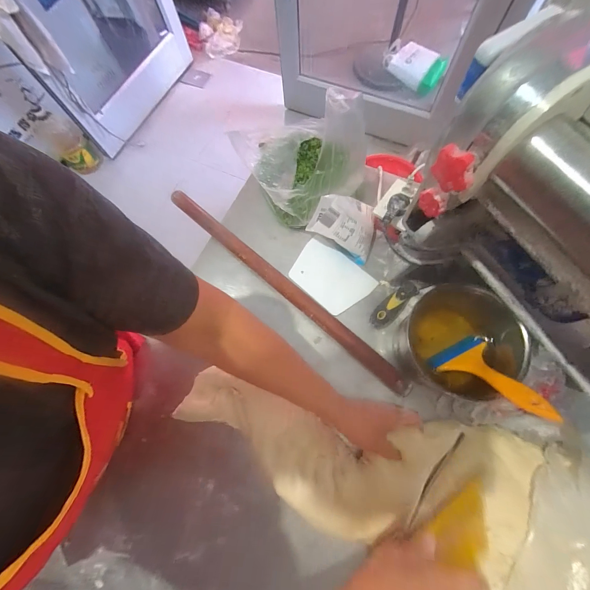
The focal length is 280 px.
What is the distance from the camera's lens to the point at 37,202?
16.7 centimetres

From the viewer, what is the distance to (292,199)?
47.6 centimetres

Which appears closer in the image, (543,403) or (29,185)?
(29,185)

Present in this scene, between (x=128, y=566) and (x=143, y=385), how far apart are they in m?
0.253

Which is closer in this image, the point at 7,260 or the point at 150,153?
the point at 7,260

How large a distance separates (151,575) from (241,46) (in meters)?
2.575

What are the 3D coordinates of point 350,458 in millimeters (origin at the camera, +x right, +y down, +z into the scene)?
(78, 231, 395)

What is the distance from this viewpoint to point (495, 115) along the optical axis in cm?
19.9

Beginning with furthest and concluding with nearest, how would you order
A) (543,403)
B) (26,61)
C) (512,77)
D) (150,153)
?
(150,153) → (26,61) → (543,403) → (512,77)

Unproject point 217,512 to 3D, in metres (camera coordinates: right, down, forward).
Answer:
(-0.117, 0.331, 0.425)

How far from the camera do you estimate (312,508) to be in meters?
0.375

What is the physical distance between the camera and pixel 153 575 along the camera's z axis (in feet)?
1.332

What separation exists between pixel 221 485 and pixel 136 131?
1.916 metres

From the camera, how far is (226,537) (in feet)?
1.359

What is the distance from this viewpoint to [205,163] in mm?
1625

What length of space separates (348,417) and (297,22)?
1.783 m

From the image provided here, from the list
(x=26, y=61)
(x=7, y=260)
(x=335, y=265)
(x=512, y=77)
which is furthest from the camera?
(x=26, y=61)

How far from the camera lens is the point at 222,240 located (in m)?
0.529

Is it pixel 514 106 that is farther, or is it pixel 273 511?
pixel 273 511

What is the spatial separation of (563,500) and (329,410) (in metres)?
0.282

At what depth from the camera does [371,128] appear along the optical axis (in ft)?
5.138

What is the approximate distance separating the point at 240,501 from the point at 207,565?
92 millimetres

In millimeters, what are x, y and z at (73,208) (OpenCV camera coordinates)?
(-147, -57, 185)
